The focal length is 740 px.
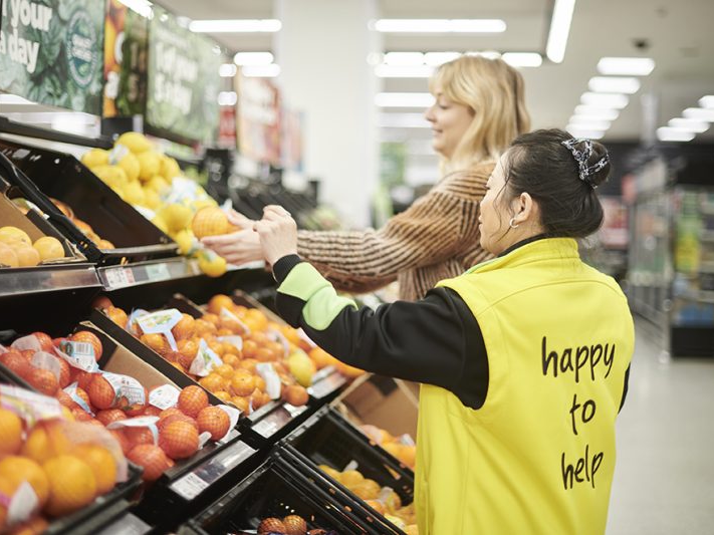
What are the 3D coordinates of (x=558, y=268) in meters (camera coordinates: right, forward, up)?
(0.44, 1.62, 0.00)

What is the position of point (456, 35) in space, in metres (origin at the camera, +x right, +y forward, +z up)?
(1.56, 11.66, 3.64)

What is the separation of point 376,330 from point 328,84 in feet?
25.6

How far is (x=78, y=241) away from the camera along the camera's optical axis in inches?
80.5

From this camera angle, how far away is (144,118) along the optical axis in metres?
3.14

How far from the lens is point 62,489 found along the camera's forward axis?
1196 millimetres

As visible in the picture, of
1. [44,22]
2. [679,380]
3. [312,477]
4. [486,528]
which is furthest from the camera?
[679,380]

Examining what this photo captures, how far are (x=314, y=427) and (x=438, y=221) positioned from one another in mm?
787

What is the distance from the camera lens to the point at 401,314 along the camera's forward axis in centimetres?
154

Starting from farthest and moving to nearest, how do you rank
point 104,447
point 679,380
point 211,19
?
point 211,19 → point 679,380 → point 104,447

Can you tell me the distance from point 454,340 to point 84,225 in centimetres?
138

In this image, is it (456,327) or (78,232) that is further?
(78,232)

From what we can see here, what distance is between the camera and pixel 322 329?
159 cm

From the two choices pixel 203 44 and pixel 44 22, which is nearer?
pixel 44 22

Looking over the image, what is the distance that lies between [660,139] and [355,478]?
53.4 feet

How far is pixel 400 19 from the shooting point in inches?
423

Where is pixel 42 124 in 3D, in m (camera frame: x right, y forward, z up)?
(-1.15, 2.73, 0.52)

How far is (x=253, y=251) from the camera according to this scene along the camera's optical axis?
7.34 ft

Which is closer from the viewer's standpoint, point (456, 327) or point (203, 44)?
point (456, 327)

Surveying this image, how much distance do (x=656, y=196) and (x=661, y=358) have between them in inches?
122

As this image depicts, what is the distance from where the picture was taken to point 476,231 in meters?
2.43

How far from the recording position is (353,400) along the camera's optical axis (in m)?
3.33

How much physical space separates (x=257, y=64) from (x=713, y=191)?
26.6 ft
